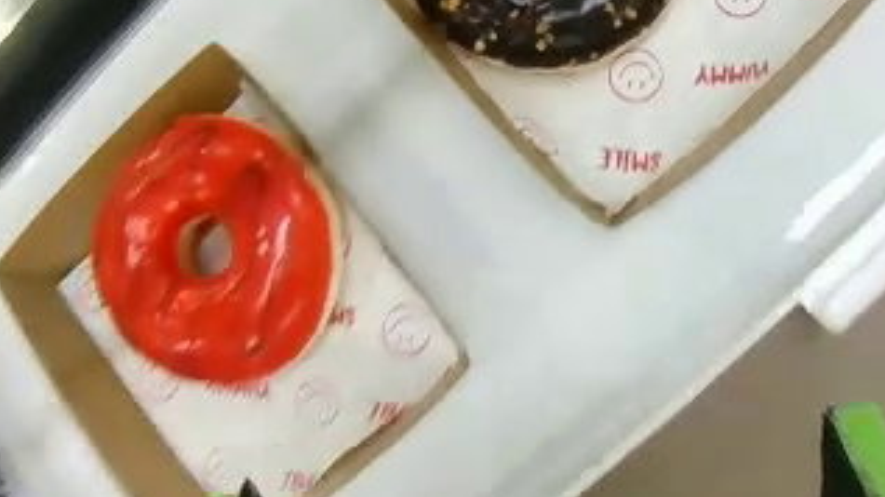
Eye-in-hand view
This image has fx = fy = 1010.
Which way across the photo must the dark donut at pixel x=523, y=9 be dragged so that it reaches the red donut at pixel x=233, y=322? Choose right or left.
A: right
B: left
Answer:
B: left
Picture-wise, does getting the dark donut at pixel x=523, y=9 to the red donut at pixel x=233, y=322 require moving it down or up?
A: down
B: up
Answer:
A: down
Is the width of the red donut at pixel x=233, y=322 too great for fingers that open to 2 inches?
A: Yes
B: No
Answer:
A: Yes
